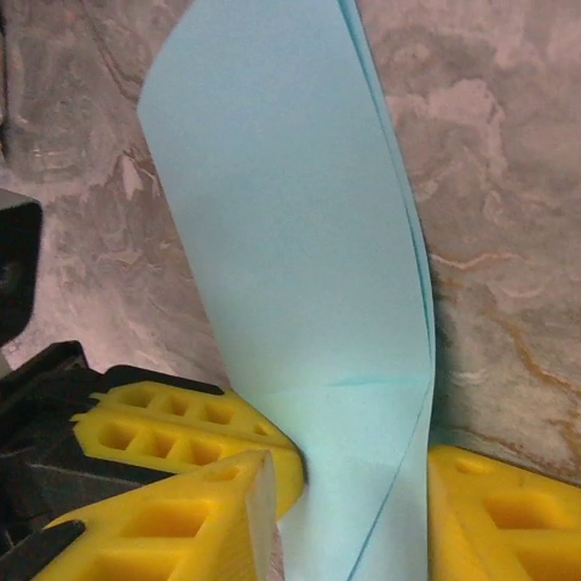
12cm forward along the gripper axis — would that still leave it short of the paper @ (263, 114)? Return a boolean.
False
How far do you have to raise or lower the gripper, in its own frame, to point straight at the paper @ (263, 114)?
6.1cm up
